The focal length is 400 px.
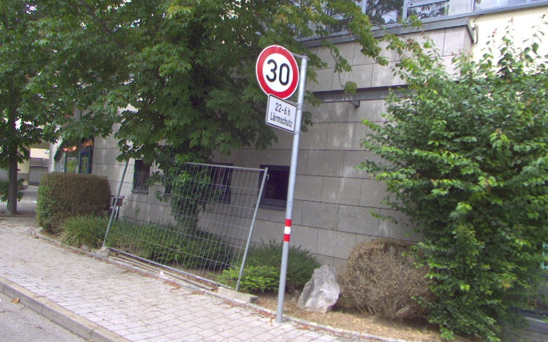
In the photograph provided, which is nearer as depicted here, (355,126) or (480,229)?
(480,229)

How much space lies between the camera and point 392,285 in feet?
16.2

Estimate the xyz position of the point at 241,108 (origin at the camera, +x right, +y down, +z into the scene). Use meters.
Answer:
(-0.55, -1.00, 6.72)

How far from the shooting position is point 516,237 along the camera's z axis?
4.46 metres

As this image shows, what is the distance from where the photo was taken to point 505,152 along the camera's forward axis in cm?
440

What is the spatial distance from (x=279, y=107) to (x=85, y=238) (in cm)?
548

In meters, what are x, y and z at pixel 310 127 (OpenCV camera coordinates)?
(0.70, -0.82, 7.98)

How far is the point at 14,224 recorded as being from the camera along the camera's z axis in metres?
10.2

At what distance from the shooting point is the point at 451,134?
4742 millimetres

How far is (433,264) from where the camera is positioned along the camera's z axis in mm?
5057

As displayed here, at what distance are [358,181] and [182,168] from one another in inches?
130

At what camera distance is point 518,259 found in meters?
4.75

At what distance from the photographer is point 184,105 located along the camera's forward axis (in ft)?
22.4

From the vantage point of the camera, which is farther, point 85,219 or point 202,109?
point 85,219

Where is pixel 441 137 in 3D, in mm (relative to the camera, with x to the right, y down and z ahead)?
(1910, -364, 4645)

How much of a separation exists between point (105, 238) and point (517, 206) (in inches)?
280

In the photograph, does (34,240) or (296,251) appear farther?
(34,240)

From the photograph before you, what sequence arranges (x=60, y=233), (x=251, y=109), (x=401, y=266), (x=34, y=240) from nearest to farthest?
1. (x=401, y=266)
2. (x=251, y=109)
3. (x=34, y=240)
4. (x=60, y=233)

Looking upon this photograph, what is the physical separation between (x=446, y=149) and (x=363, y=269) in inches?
73.3

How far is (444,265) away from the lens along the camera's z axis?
4872mm

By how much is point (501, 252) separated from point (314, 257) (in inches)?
145

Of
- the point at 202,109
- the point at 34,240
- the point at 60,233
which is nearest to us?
the point at 202,109

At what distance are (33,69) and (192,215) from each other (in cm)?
382
